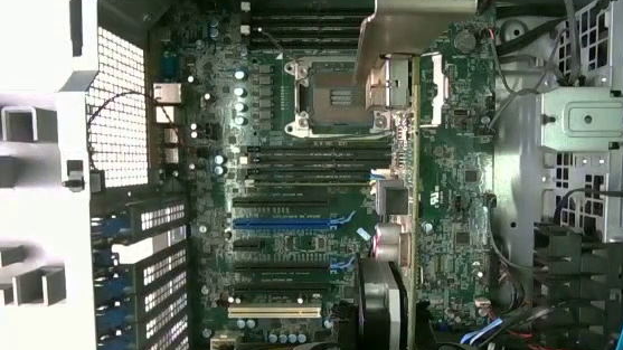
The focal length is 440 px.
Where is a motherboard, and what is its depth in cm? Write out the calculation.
Position in the image: (304, 173)
Edge pixels: (188, 175), (491, 170)
Span in pixels = √((491 − 188)² + (175 − 170)²) = 303 px
Physical span ≈ 28.3 cm
Depth = focal length × physical span / span in pixels = 440 × 28.3 / 303 = 41.1 cm
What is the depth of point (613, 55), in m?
0.332
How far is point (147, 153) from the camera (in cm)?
36.9
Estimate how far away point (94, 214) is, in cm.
26.8
